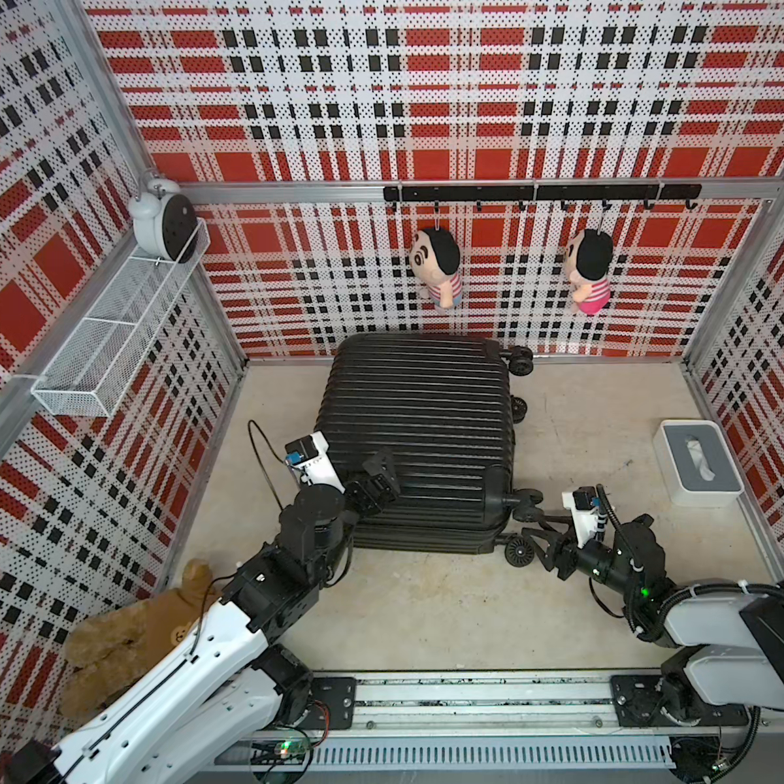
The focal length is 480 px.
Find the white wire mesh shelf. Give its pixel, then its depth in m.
(90, 375), 0.697 m
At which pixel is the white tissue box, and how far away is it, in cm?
(699, 468), 96.5 cm
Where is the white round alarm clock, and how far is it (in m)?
(166, 224), 0.794 m
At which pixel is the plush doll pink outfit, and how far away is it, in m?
(589, 255), 0.957 m
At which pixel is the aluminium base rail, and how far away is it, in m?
(356, 726), 0.747 m
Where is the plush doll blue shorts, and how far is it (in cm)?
(436, 254), 92.5 cm
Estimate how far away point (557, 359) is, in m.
1.305
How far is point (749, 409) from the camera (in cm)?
106.1
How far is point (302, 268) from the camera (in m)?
1.077
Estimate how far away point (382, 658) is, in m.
0.797
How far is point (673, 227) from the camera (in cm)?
100.4
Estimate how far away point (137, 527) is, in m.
0.880
